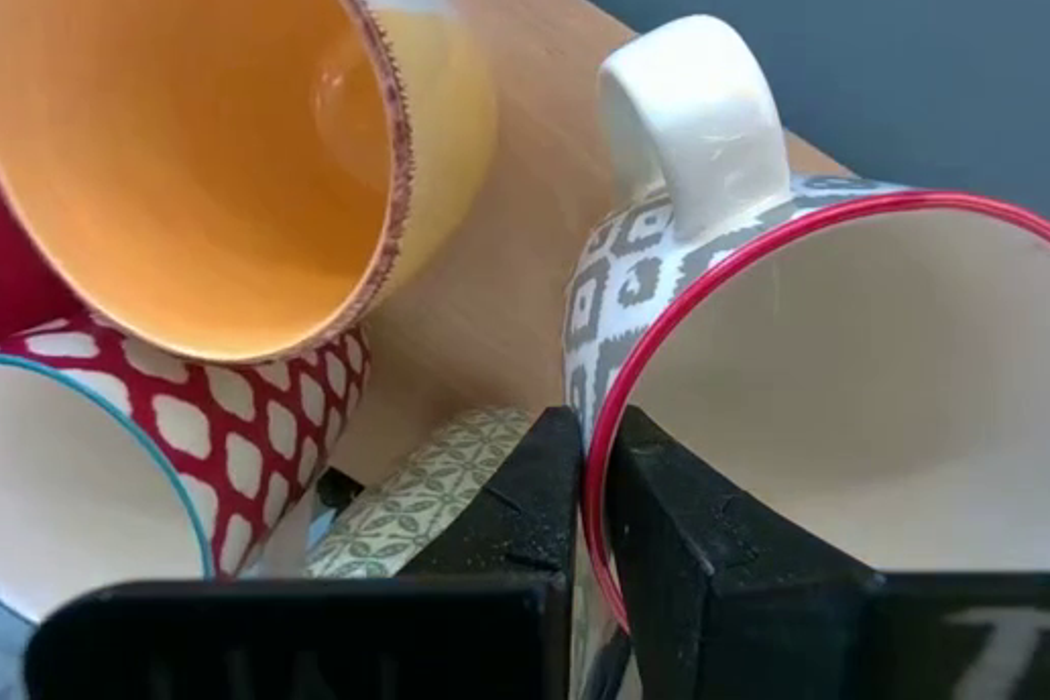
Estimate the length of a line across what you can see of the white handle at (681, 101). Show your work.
Real size ~ 3.3 cm
Edges: (659, 27), (718, 222)
Apparent size = sqrt((718 - 659)**2 + (222 - 27)**2) = 204 px
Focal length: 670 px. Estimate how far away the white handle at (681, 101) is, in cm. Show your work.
Depth = focal length * real size / apparent size = 670 * 3.3 / 204 = 10.8 cm
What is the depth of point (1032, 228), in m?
0.100
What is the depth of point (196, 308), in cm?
14.2
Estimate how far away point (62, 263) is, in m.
0.128
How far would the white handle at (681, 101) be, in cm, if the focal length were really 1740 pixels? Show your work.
Depth = focal length * real size / apparent size = 1740 * 3.3 / 204 = 28.1 cm
